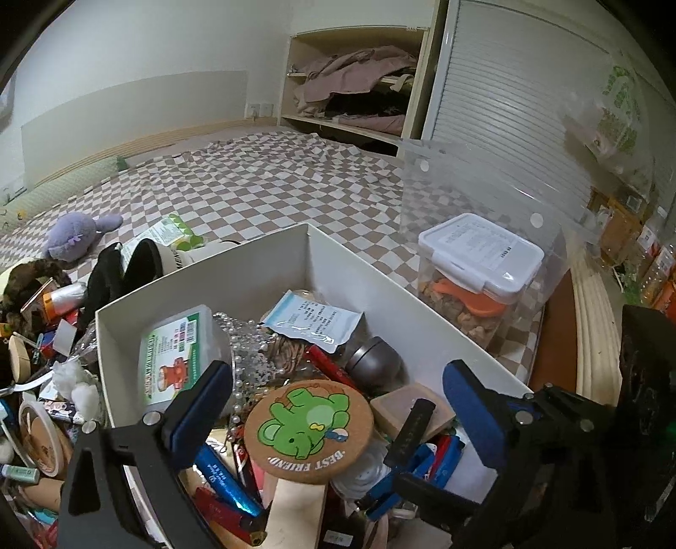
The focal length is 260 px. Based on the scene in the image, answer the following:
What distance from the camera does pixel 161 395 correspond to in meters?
0.166

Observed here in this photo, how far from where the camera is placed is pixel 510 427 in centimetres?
6.0

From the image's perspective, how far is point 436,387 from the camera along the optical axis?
24.1 centimetres

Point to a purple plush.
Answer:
(76, 232)

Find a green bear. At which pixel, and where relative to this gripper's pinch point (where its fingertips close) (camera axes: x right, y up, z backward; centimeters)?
(309, 425), offset (-1.9, -6.2, -3.6)

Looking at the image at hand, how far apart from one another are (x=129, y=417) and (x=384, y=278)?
9.90 inches

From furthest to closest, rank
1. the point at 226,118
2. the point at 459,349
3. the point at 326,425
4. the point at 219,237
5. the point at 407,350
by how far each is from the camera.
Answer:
the point at 226,118
the point at 219,237
the point at 407,350
the point at 459,349
the point at 326,425

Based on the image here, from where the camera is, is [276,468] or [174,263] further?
[174,263]

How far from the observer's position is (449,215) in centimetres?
38.3

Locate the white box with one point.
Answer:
(237, 279)

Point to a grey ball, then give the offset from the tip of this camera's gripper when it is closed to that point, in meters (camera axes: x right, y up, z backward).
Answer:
[374, 366], offset (0.038, -0.039, -0.111)

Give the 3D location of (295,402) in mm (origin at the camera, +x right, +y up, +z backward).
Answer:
(-31, -88, -187)

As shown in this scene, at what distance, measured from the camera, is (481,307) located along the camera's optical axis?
0.255 m

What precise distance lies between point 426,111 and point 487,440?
3.393ft

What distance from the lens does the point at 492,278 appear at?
0.223m

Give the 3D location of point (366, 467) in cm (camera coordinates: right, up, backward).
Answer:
(2.2, -12.6, -15.3)

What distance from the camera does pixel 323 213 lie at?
57.0cm

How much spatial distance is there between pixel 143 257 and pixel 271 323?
0.689 ft

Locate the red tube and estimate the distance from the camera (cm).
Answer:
[332, 366], 23.3 cm

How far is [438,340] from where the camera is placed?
216mm

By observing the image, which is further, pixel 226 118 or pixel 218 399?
pixel 226 118

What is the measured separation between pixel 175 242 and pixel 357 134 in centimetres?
101.1
